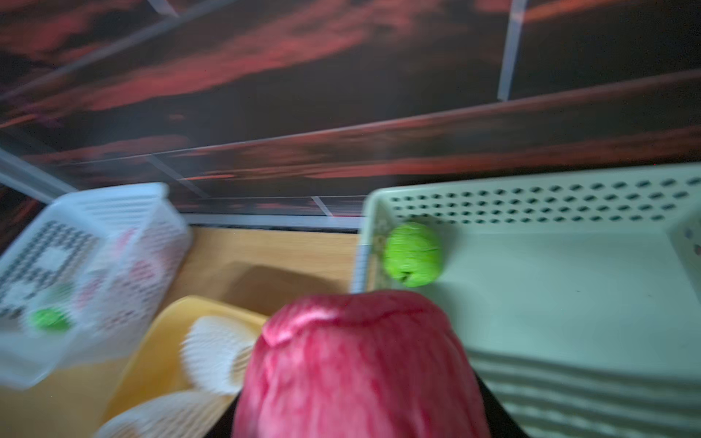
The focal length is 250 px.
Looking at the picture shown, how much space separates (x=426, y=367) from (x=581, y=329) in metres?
0.25

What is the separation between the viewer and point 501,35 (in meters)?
0.15

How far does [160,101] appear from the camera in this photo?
0.843 ft

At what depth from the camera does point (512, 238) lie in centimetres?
27.7

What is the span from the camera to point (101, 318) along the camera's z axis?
12.50 inches

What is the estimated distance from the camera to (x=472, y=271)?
27.4 cm

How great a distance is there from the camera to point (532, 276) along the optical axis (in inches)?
9.94

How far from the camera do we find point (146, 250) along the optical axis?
0.37 metres

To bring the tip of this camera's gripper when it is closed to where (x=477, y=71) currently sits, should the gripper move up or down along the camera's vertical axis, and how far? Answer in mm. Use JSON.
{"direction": "up", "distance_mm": 147}

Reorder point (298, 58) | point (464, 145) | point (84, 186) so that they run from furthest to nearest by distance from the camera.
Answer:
point (84, 186)
point (464, 145)
point (298, 58)

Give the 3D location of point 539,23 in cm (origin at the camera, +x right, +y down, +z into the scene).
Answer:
(11.0, -10.8, 14.5)

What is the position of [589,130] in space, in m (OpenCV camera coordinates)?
(0.186, -0.064, 0.194)

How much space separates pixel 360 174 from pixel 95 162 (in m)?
0.47

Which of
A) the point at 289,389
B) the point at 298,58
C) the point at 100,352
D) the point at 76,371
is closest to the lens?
the point at 289,389

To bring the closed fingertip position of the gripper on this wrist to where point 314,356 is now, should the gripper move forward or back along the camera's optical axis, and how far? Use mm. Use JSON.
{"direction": "back", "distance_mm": 32}

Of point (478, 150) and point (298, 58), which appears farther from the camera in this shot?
point (478, 150)

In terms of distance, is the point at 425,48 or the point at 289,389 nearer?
the point at 289,389

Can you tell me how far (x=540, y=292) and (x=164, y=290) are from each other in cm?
53.0

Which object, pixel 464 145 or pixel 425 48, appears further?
pixel 464 145

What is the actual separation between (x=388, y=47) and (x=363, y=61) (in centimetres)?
2.0

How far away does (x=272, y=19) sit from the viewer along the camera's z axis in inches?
6.69

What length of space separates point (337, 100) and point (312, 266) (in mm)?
216

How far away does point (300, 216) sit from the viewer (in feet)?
1.38

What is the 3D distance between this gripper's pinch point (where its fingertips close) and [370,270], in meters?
0.15

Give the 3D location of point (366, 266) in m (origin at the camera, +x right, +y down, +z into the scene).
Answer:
(0.011, 0.044, 0.234)

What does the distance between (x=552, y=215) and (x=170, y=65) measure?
38.9cm

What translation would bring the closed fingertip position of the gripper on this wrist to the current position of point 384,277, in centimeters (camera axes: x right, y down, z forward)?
(3.1, 1.0, 17.0)
